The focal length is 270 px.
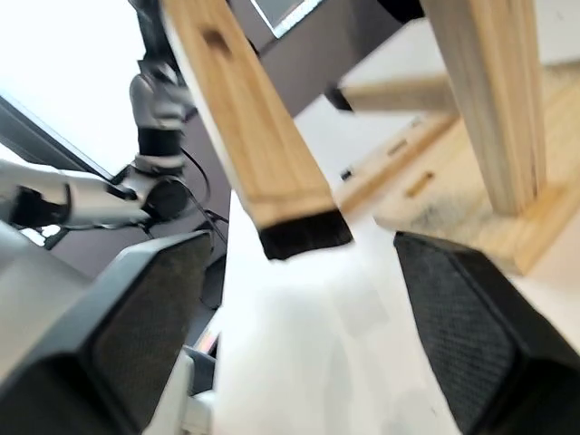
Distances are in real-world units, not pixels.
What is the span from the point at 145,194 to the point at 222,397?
0.275 meters

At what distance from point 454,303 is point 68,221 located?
395 mm

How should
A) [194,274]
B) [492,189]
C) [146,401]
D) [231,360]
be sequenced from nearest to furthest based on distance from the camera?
[146,401] < [194,274] < [492,189] < [231,360]

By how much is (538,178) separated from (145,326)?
0.221 meters

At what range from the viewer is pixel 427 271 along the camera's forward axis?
0.079m

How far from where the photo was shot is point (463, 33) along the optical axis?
0.117m

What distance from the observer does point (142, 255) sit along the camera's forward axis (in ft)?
0.228

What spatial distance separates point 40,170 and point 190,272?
33.2 centimetres

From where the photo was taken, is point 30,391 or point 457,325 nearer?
point 30,391

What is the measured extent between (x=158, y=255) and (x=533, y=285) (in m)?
0.208

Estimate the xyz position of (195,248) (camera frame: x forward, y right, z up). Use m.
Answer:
(0.086, -0.031, -0.005)

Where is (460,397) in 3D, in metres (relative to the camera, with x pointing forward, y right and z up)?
(0.065, 0.040, -0.039)

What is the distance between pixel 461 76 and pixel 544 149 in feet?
0.250

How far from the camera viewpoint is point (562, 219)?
17.2cm

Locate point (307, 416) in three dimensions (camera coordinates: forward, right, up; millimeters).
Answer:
(200, 10, -135)

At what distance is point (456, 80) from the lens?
13.6 centimetres

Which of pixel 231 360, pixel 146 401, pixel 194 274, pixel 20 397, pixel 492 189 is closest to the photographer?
pixel 20 397

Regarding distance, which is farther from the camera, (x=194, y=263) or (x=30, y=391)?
(x=194, y=263)

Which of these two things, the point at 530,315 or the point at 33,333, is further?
the point at 33,333

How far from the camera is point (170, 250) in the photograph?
0.073 meters

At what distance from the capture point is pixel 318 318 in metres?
0.252

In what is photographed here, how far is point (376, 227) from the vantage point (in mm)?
284

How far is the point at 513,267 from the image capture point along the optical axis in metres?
0.172
